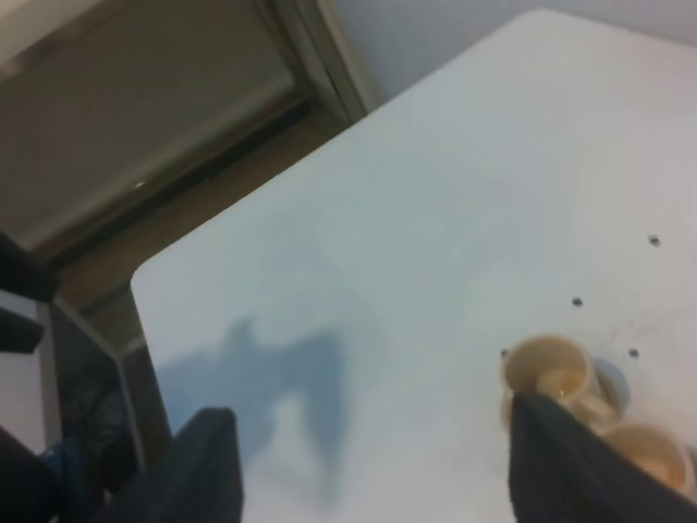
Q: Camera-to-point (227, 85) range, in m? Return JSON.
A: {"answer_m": 2.19}
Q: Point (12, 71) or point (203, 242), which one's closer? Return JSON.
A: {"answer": "point (203, 242)"}
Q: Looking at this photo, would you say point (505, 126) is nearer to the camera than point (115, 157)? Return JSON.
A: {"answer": true}
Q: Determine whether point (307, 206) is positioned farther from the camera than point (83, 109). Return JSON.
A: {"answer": false}
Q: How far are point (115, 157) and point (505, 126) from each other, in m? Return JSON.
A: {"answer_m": 1.76}
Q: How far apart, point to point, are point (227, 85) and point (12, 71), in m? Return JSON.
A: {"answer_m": 0.63}
